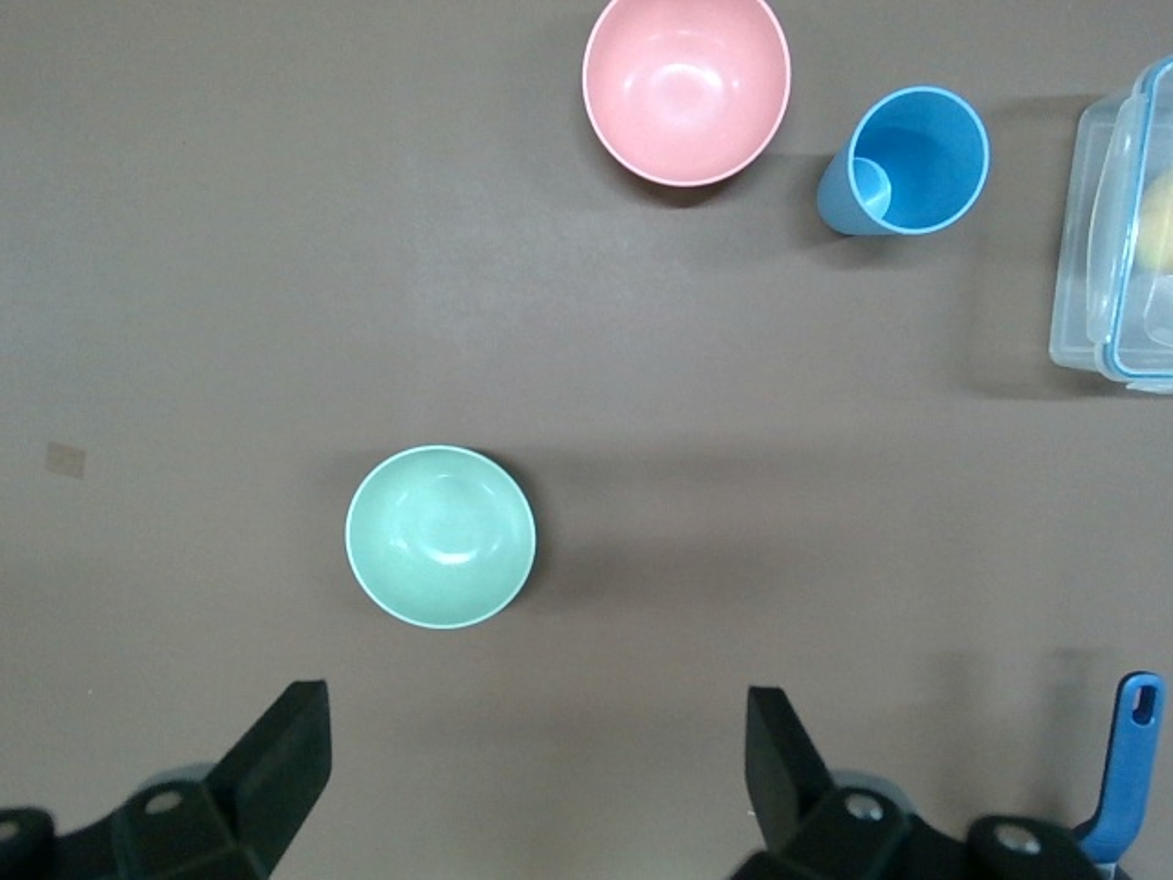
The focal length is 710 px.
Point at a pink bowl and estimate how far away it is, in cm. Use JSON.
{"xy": [688, 87], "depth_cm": 49.4}
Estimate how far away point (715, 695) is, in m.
0.578
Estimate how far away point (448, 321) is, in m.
0.534
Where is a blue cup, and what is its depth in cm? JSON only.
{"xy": [909, 165], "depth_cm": 48.1}
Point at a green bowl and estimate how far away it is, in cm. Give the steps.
Location: (442, 539)
Edges: (345, 537), (536, 537)
Span in pixels = 536 − 345 = 191 px
Actual span ≈ 14.0 cm
Depth = focal length × actual span / span in pixels = 710 × 14.0 / 191 = 52.0 cm
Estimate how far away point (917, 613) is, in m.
0.566
